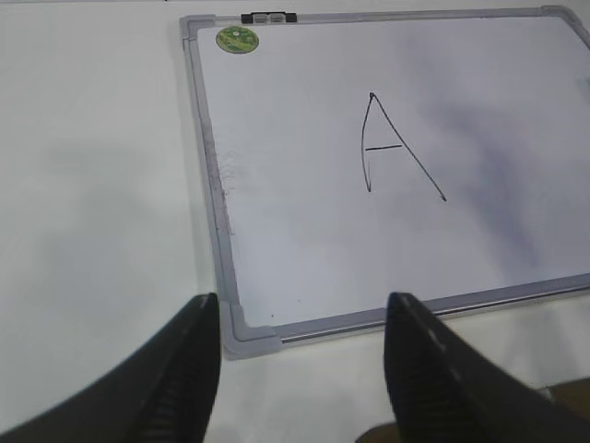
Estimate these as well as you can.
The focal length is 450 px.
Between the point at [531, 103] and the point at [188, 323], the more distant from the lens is the point at [531, 103].
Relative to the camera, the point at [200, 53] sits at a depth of 55.6 cm.
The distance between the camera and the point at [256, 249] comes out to 41.8 cm.
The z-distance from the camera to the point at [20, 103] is 49.3 cm.
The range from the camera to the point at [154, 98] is 52.0 cm.
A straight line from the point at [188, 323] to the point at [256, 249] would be 32.0 cm long.
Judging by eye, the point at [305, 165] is 47.7 cm from the camera.
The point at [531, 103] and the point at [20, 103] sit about 59.5 cm from each other.
